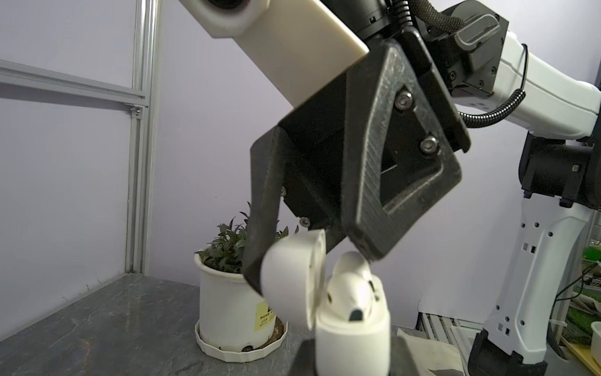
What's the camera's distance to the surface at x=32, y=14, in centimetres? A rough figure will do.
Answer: 53cm.
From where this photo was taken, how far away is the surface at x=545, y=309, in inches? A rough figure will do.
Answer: 13in.
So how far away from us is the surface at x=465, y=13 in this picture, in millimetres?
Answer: 207mm.
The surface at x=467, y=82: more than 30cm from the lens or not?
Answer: No.
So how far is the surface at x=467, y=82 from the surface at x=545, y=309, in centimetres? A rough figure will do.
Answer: 30cm.
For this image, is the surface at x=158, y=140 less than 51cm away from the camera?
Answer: No.
